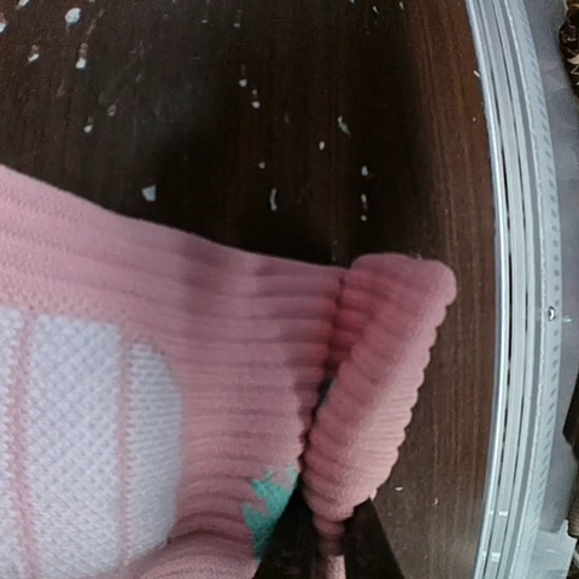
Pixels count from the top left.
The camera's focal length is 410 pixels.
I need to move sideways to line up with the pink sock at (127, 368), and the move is 32 mm left.
